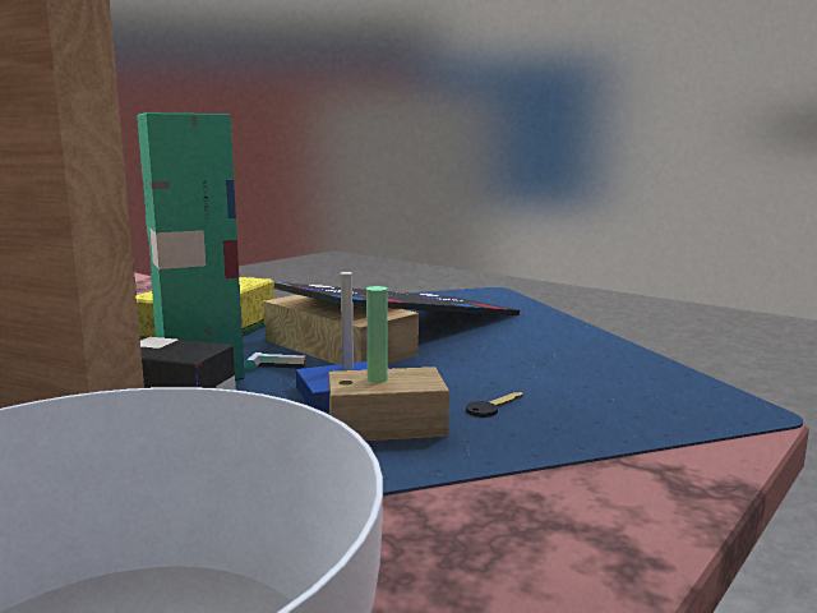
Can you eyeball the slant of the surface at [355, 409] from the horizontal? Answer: 90 deg
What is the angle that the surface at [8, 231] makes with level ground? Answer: 90 deg
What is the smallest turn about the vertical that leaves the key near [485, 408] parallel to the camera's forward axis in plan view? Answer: 56 deg
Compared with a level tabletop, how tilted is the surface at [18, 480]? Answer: 82 deg
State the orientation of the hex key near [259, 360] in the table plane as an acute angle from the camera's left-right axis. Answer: 8 deg
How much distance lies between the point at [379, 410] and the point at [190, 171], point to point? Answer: 7.8 in
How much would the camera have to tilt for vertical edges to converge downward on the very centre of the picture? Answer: 77 deg
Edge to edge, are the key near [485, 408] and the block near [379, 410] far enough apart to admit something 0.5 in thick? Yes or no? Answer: Yes
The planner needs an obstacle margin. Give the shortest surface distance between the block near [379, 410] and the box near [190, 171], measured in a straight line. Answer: 3.6 in
